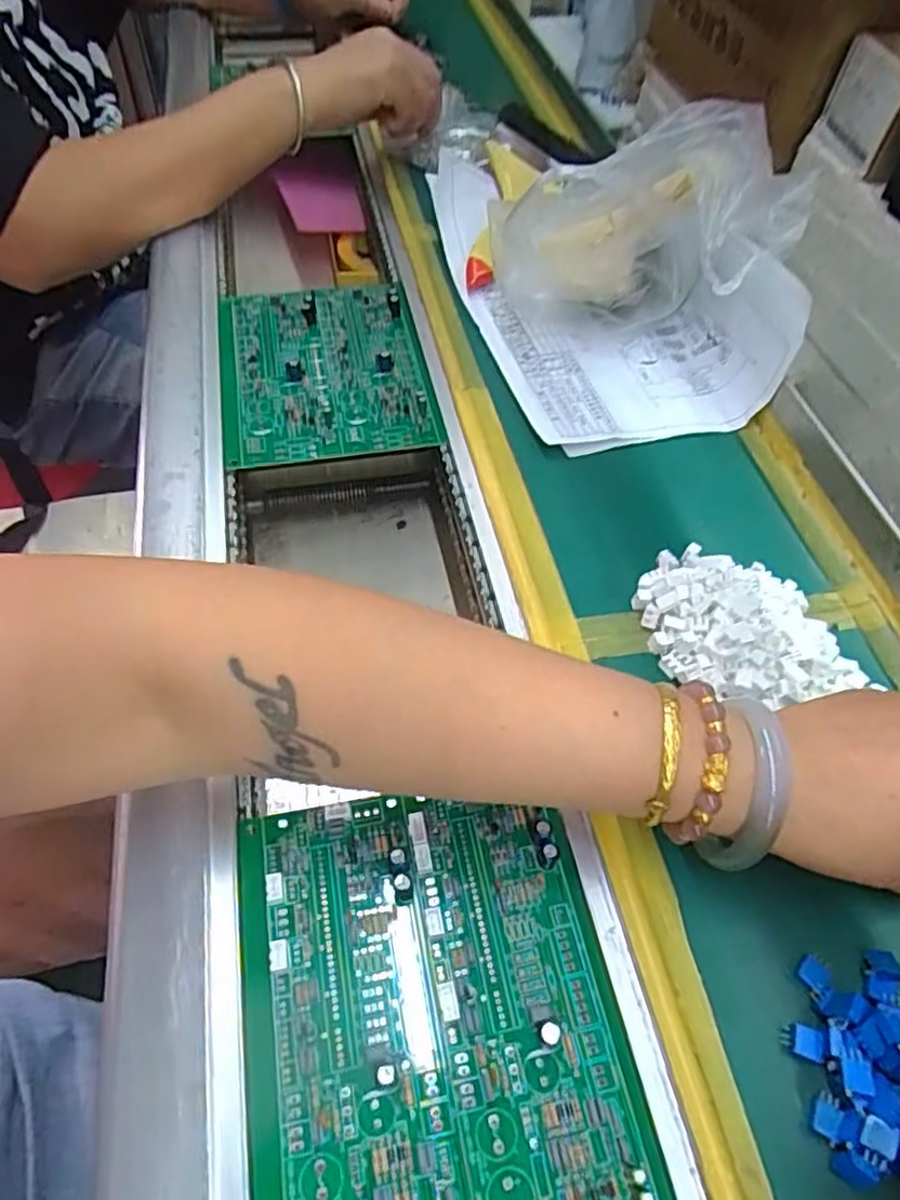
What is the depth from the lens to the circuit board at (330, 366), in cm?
48.6
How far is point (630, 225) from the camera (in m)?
0.407
